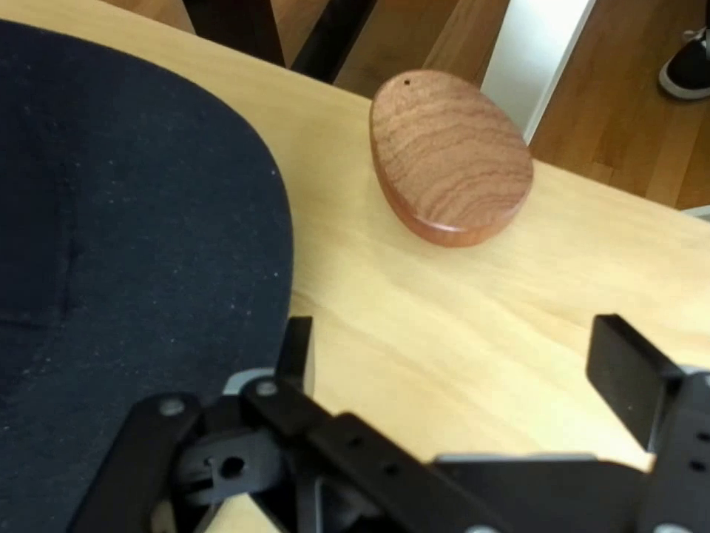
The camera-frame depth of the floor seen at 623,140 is 1165 mm.
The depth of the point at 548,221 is 206 mm.
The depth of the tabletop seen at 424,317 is 194 mm.
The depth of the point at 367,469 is 85 mm.
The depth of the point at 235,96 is 234 mm.
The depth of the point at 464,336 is 191 mm.
